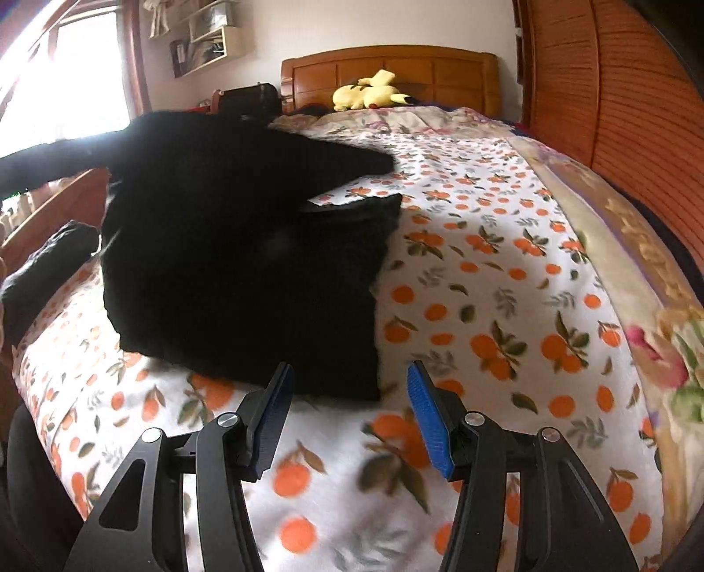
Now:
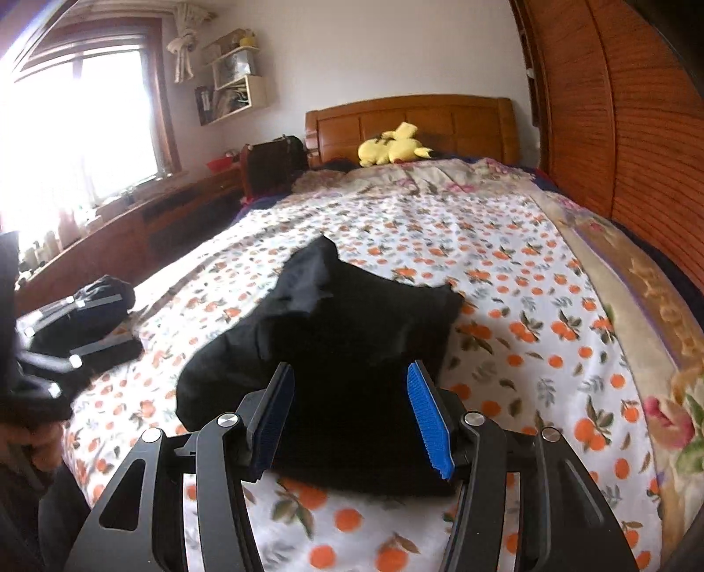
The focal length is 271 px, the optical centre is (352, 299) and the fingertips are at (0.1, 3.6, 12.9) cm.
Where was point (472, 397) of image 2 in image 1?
[416, 301]
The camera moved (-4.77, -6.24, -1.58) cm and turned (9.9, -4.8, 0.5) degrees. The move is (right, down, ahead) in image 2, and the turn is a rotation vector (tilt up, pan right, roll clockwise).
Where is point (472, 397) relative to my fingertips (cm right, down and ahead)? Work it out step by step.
In image 1: (416, 301)
Lens distortion: too large to triangulate
Depth: about 25.4 cm
Right of the camera: about 12.7 cm
Down from the camera: about 10.4 cm
From the fingertips = (right, down, depth) - fingertips = (12.7, 10.4, 25.4) - (0.1, 3.6, 12.9) = (12.6, 6.8, 12.5) cm
If I closed now, would that point be between the fingertips? no
